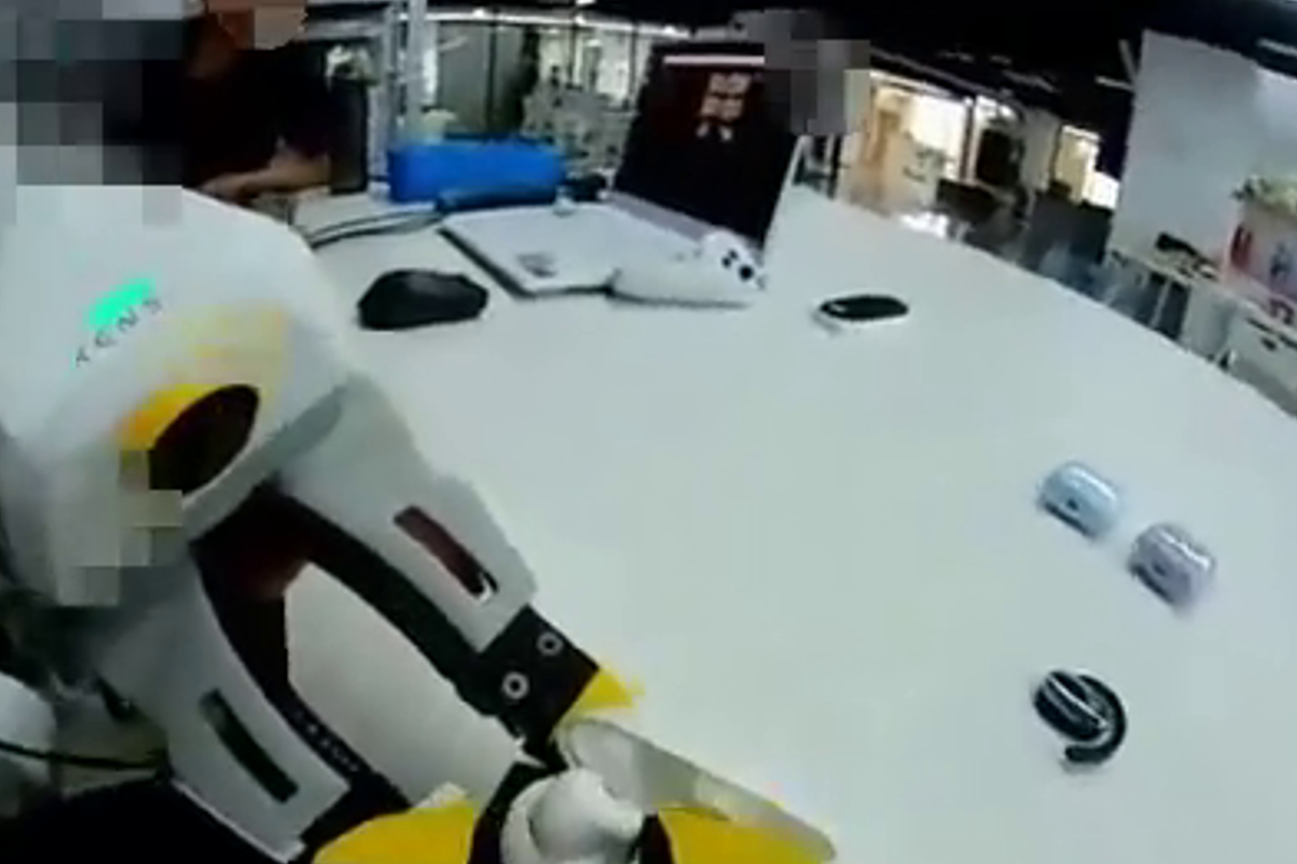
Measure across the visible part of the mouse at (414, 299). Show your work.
Real span ≈ 9.4 cm
Edge pixels: (362, 299), (488, 299)
Span in the image = 488 − 362 = 126 px
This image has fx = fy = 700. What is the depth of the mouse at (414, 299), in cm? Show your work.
Depth = focal length × real span ÷ span in the image = 700 × 9.4 ÷ 126 = 52.2 cm
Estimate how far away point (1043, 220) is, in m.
3.993
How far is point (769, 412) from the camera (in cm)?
40.5
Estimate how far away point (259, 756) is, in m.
0.120
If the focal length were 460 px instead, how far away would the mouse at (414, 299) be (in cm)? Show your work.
Depth = focal length × real span ÷ span in the image = 460 × 9.4 ÷ 126 = 34.3 cm
